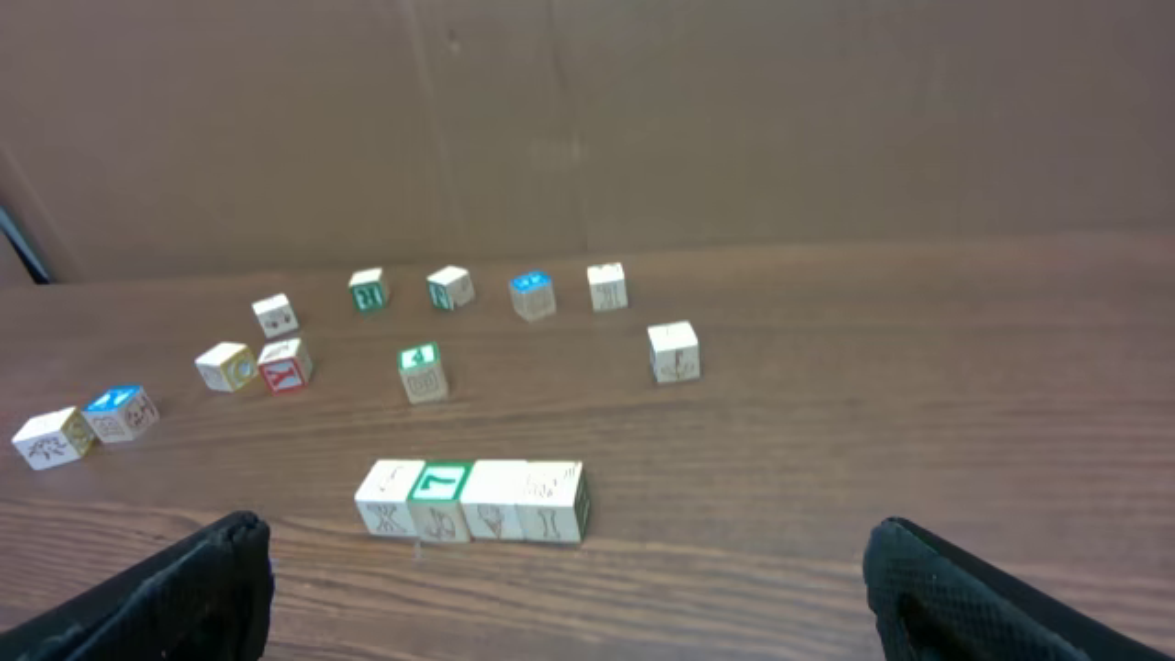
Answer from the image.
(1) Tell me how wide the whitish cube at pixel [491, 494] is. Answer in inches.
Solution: I'd say 1.2 in.
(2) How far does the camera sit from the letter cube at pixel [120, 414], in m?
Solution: It's 0.437 m away.
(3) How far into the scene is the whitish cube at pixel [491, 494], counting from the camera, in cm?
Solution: Somewhere near 30.0 cm.
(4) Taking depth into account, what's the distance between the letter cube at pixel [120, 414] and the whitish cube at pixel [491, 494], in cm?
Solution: Best guess: 32.7 cm.
